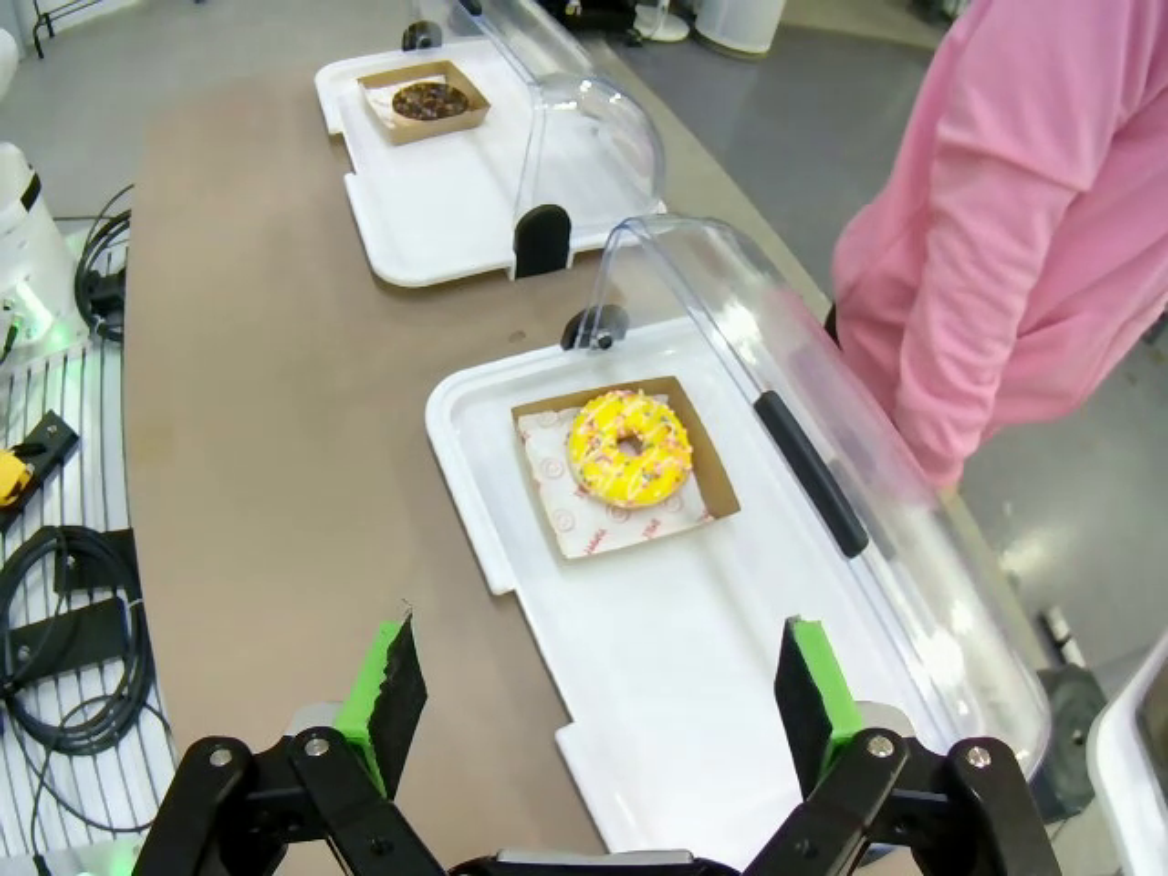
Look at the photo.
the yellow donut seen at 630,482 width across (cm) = 9.4
